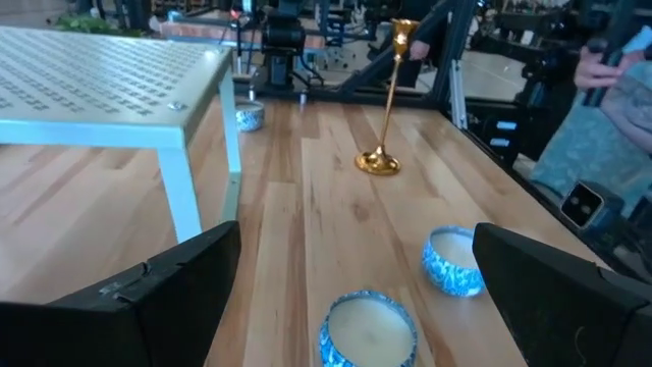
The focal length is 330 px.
### What is the projected distance from the fingertips to the gold holder seen at (x=374, y=162) along the approach direction?
About 36.3 centimeters.

### distance left right from fingers to the gold holder seen at (x=374, y=162)?
Right by 5.5 centimeters.

